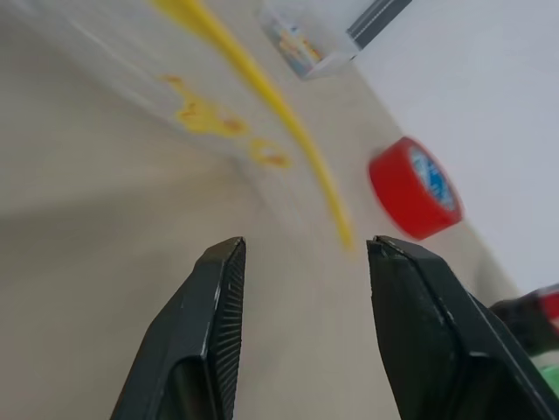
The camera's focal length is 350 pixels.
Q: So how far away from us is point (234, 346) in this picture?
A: roughly 7.7 centimeters
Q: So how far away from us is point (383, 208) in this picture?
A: roughly 36.3 centimeters
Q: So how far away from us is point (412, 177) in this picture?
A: roughly 34.6 centimeters
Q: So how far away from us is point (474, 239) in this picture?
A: roughly 51.9 centimeters
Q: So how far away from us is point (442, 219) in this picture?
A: roughly 34.9 centimeters
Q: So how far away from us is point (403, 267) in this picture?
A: roughly 7.5 centimeters
